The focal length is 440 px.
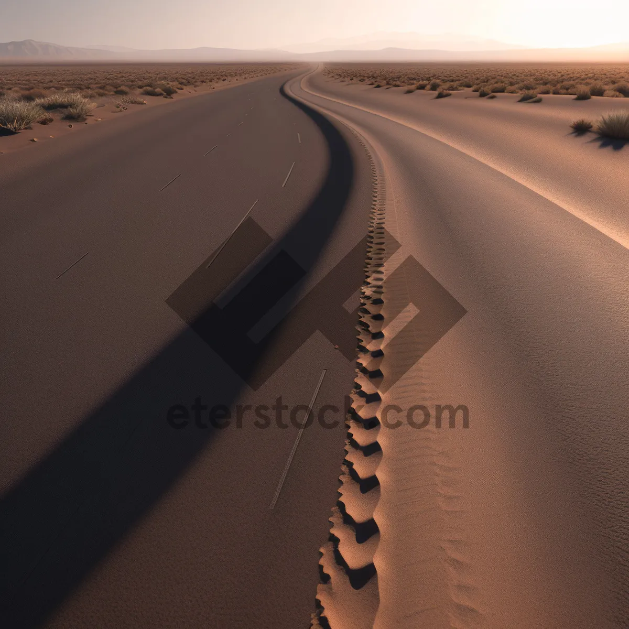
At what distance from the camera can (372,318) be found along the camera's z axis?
617 centimetres

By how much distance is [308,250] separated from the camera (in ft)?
27.5

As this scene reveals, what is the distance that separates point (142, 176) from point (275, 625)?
12.9 metres

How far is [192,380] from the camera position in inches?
194

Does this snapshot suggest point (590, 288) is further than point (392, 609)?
Yes

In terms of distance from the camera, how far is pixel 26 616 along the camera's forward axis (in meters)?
2.83

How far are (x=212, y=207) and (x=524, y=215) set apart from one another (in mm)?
7130

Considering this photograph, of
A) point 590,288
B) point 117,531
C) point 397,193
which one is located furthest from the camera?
point 397,193

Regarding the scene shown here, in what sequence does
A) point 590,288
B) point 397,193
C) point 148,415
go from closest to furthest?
point 148,415 < point 590,288 < point 397,193

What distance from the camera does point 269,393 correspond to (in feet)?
15.5

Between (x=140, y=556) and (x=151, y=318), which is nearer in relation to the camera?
(x=140, y=556)

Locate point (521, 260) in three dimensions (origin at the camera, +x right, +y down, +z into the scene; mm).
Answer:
(3565, -933, 7516)

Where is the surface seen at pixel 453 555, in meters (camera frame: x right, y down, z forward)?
(0.97, 1.69, 3.06)

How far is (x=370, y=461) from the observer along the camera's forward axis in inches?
153

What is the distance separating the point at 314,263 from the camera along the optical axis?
782 centimetres

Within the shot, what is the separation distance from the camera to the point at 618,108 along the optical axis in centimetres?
1991

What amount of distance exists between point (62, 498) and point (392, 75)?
7710cm

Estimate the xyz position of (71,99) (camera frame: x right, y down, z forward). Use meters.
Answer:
(-13.13, -11.60, 23.62)

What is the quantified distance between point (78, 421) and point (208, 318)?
2.26m

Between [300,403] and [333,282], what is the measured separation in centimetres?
293

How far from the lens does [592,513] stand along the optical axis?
3.32m

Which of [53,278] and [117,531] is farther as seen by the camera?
[53,278]

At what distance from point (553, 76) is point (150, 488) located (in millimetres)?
62242
